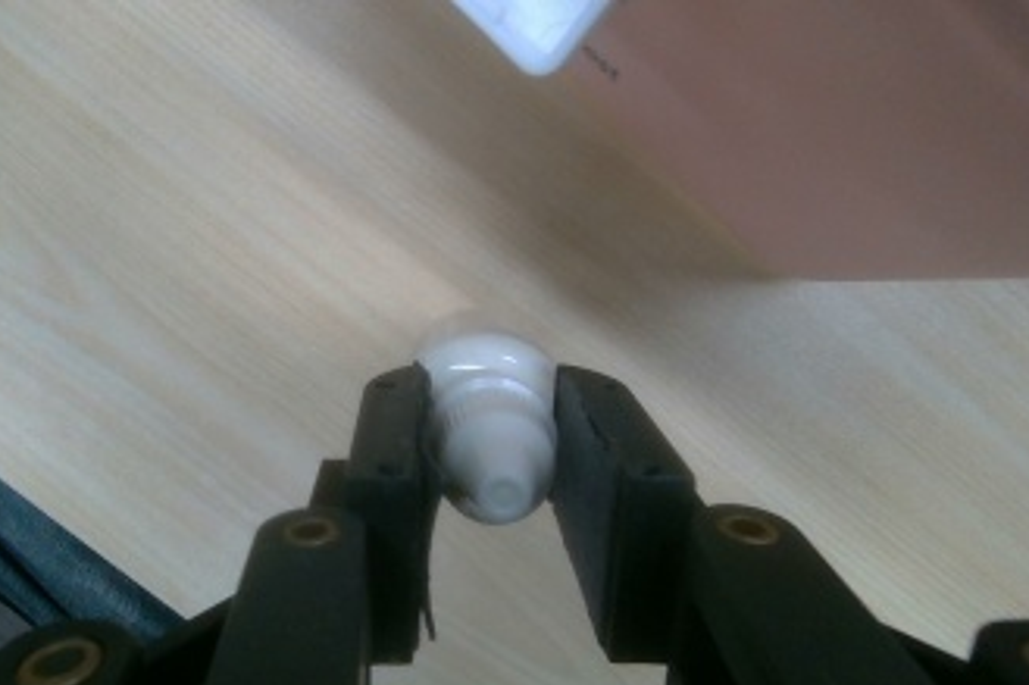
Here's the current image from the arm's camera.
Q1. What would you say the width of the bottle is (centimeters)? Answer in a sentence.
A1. From the image, the width of the bottle is estimated at 1.8 centimetres.

